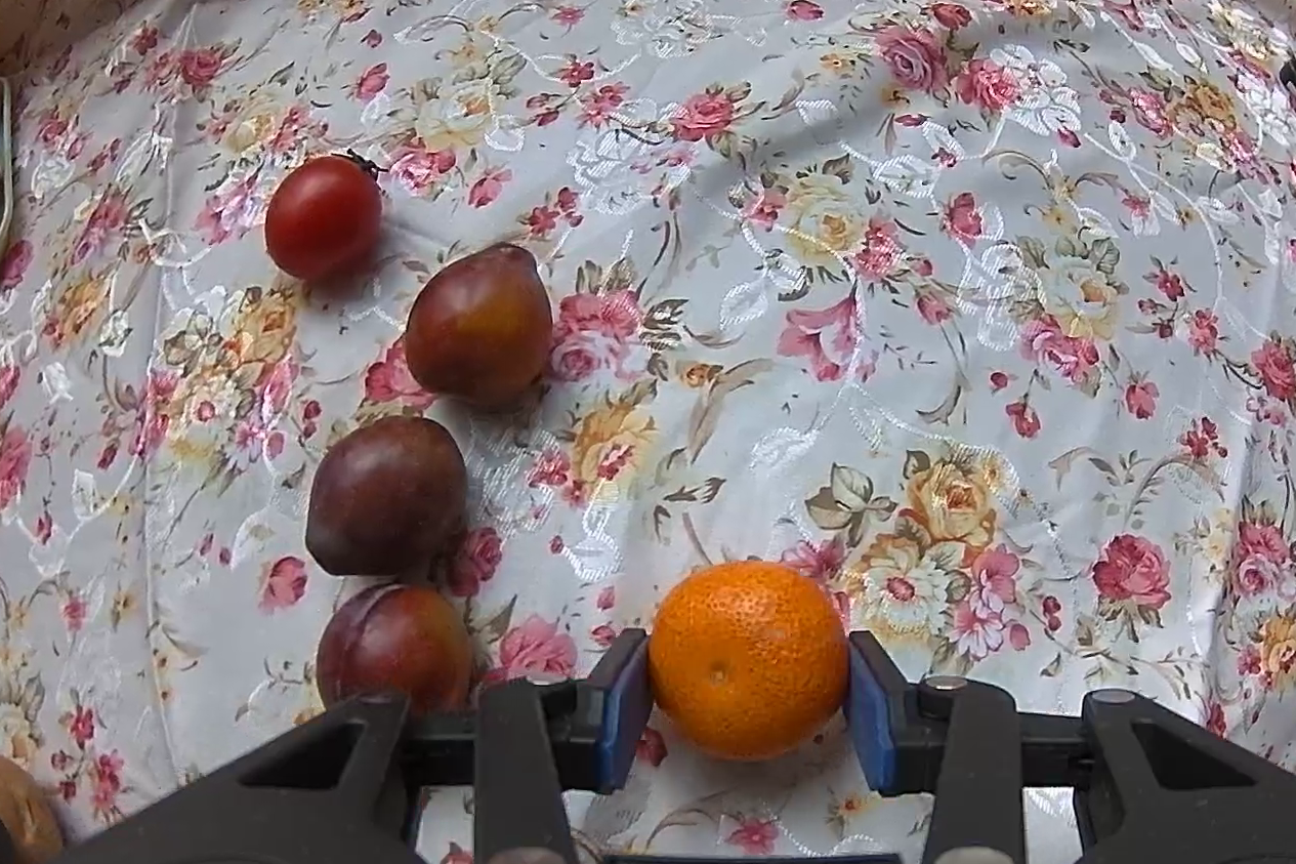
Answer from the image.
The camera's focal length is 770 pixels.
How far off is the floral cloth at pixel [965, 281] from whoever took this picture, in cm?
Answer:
Its depth is about 21.1 cm.
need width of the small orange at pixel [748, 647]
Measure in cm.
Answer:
Somewhere near 3.3 cm.
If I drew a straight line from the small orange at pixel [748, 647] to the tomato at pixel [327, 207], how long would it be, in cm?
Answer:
~15.4 cm
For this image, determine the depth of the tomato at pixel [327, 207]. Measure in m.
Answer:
Around 0.169 m.
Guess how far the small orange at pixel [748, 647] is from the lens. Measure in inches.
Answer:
The depth is 4.7 in.
